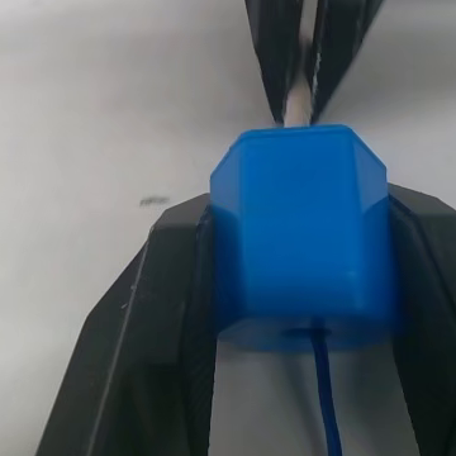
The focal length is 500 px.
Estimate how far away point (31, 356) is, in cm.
9.7
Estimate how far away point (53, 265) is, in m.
0.106
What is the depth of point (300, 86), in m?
0.105
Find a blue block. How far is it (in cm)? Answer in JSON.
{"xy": [302, 241], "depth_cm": 7.3}
